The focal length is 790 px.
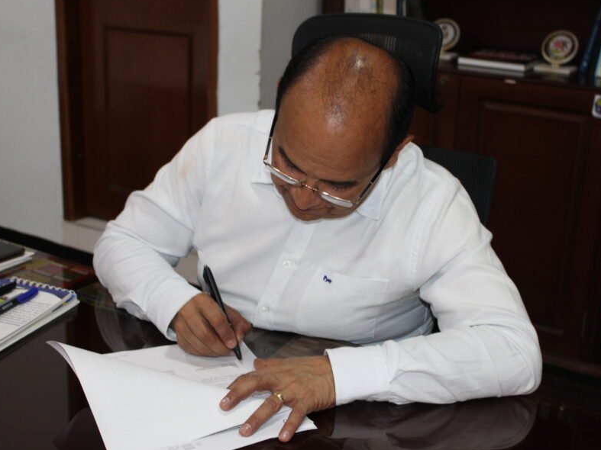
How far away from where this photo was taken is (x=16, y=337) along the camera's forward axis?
1.40m

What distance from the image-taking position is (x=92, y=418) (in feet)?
3.85

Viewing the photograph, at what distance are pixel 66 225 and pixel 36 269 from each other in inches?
90.2

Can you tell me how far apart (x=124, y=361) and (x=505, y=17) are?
2.36 meters

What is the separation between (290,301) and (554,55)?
1842 millimetres

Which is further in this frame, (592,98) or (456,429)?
(592,98)

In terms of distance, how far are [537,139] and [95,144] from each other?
215 cm

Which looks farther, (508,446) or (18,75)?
(18,75)

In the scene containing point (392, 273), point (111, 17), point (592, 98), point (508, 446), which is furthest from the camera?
point (111, 17)

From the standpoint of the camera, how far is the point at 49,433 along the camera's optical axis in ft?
3.72

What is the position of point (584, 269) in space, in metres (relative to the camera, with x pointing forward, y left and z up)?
(2.82, -1.01, -0.16)

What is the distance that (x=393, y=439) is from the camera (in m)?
1.19

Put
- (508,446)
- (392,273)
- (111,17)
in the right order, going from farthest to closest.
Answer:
(111,17), (392,273), (508,446)

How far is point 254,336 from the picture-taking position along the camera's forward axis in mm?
1486

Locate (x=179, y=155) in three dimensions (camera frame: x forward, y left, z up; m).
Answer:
(1.74, 0.27, 0.15)

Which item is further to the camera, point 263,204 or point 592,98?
point 592,98

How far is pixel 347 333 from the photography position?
1.62m

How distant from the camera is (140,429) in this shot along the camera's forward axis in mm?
1136

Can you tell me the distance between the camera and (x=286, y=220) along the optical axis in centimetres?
164

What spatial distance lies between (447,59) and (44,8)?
189 cm

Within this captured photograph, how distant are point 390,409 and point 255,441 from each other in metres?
0.25

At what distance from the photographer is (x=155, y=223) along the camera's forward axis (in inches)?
68.3

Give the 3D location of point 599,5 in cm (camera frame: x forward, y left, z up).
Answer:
(292, -109, 80)
